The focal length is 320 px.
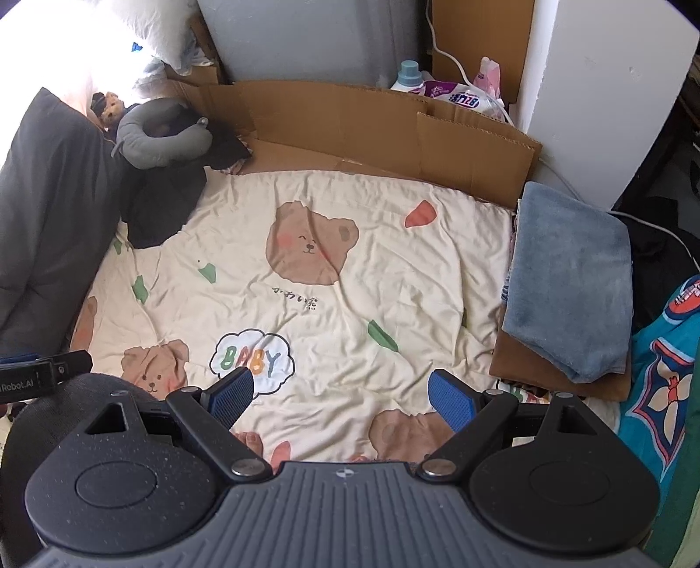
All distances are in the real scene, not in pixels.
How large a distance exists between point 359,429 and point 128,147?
2.814 ft

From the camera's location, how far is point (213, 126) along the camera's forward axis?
31.33 inches

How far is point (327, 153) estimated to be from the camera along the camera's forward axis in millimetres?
792

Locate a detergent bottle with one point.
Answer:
(409, 76)

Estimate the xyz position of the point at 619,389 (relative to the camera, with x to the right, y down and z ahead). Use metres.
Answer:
(0.452, 0.139, 0.392)

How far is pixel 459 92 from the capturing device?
1.711 ft

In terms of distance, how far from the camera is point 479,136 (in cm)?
49.7

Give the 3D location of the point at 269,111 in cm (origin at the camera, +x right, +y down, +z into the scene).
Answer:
(-20.5, -51.3, 73.1)

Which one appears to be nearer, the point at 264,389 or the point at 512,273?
the point at 512,273

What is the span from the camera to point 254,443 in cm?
52.9

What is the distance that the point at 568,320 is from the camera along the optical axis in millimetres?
398

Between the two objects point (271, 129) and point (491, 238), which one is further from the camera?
point (271, 129)

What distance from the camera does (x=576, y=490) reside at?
4.4 cm

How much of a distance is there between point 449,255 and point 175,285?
0.601 m

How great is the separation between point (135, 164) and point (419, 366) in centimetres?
83.3

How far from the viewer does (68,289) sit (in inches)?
25.58

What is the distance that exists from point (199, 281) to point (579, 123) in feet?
2.691

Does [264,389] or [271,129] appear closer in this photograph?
[264,389]
